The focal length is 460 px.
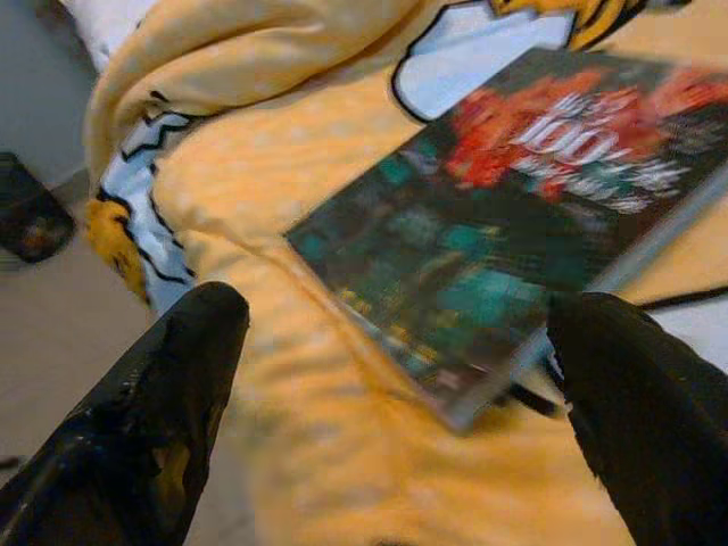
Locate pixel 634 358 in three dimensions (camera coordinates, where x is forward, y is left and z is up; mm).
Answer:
(74, -43, -15)

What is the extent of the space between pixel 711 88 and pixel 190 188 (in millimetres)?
295

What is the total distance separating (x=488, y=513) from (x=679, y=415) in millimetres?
106

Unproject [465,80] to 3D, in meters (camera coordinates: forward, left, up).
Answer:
(0.298, -0.066, 0.122)

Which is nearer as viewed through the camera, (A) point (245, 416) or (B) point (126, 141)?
(A) point (245, 416)

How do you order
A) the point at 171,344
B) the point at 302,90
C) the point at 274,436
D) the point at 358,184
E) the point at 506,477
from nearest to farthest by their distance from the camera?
the point at 171,344 < the point at 506,477 < the point at 274,436 < the point at 358,184 < the point at 302,90

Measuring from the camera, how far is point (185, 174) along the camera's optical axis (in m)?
0.314

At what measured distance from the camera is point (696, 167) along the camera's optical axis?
19.8 centimetres

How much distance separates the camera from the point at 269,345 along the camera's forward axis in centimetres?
22.1

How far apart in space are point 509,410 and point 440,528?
4.6 centimetres

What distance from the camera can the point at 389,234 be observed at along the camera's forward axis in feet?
0.766

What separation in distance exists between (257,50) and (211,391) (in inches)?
11.65

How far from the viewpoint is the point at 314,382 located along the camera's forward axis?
20.1 cm

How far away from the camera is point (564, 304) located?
0.318ft

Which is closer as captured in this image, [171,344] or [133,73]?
[171,344]

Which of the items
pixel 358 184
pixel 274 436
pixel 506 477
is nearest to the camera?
pixel 506 477

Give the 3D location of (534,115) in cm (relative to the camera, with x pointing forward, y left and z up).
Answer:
(25.5, -9.4, 8.5)

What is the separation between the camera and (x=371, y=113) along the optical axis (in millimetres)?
305

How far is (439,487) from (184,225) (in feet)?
0.707

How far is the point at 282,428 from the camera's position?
0.200 meters

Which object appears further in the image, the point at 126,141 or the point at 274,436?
the point at 126,141

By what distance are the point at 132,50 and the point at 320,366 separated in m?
0.300

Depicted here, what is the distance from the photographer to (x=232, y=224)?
0.269 m
